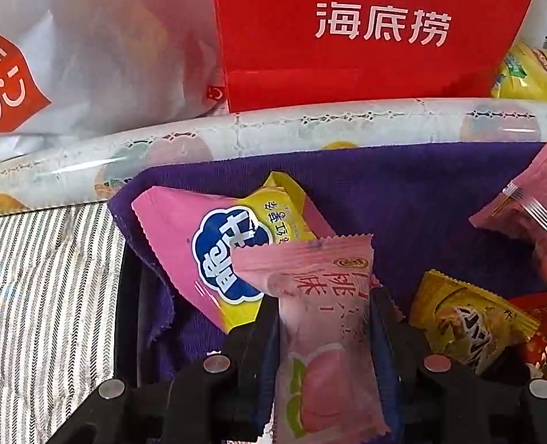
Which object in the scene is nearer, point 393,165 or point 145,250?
point 145,250

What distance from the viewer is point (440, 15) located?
188 mm

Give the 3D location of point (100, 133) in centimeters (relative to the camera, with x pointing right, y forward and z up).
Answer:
(-12.3, 21.9, 5.9)

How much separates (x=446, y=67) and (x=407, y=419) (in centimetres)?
24.8

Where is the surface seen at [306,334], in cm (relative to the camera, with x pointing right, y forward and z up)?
(0.9, 9.8, -3.3)

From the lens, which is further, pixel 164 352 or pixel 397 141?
pixel 397 141

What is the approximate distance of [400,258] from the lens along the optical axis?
0.633 feet

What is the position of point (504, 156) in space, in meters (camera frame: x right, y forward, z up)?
(0.162, 0.206, 0.046)

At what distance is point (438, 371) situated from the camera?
0.068m

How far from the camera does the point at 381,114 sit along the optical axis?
20.8 cm

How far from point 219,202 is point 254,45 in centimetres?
13.3

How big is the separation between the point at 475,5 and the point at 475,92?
0.267ft

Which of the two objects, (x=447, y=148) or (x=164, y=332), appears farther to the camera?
(x=447, y=148)

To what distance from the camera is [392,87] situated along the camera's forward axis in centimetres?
24.0

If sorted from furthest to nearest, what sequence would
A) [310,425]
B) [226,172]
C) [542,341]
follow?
[226,172] > [542,341] > [310,425]

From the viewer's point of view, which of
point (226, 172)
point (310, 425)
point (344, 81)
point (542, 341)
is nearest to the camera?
point (310, 425)

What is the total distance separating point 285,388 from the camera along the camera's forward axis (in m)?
0.091

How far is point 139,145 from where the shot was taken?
0.663 feet

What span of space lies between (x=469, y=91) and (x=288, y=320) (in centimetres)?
24.7

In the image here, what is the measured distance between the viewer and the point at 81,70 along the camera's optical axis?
18.1 centimetres

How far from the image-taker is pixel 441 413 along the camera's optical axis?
0.058m

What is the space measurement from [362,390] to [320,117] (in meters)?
0.162

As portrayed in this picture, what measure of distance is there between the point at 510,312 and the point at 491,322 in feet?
0.071
